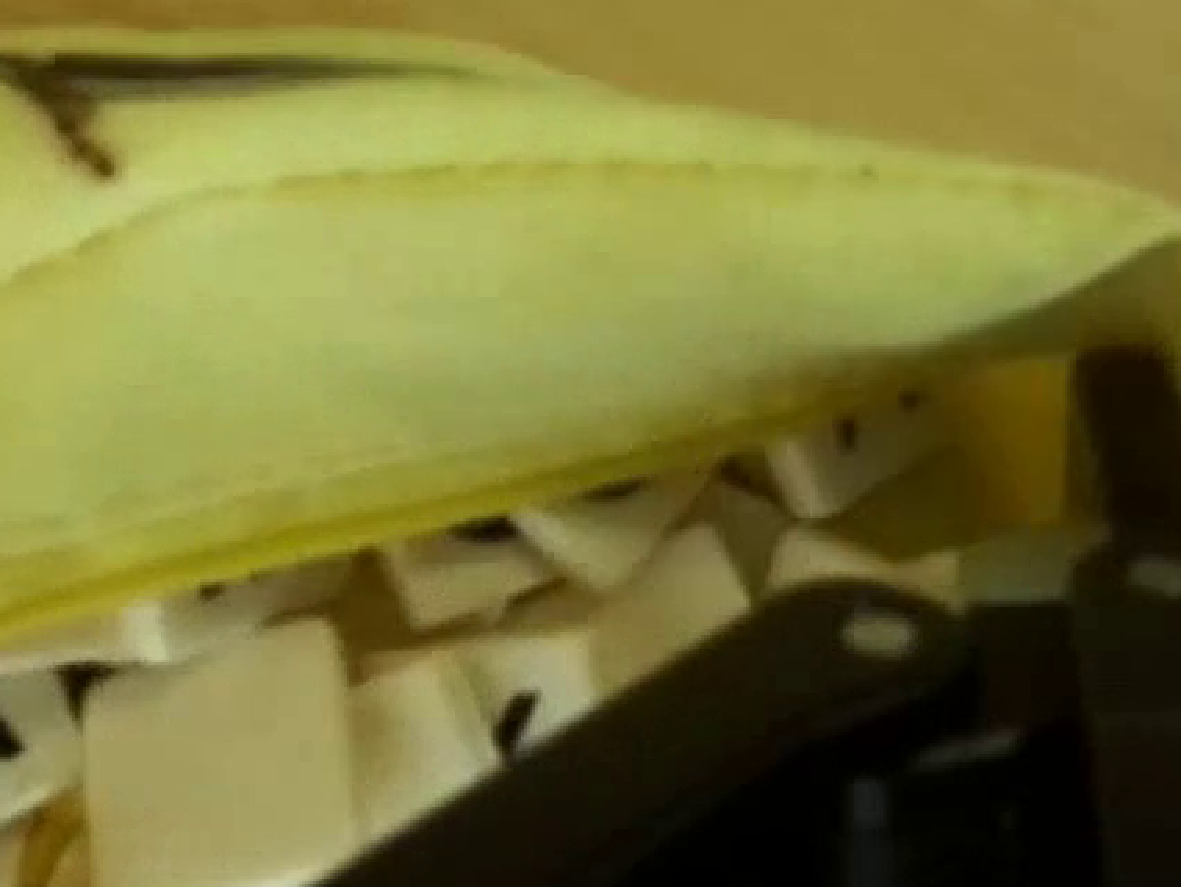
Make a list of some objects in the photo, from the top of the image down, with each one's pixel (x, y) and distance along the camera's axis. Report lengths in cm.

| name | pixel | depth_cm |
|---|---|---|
| white letter tile | [816, 475] | 16.3 |
| white letter tile | [600, 539] | 16.0 |
| white letter tile | [475, 569] | 16.0 |

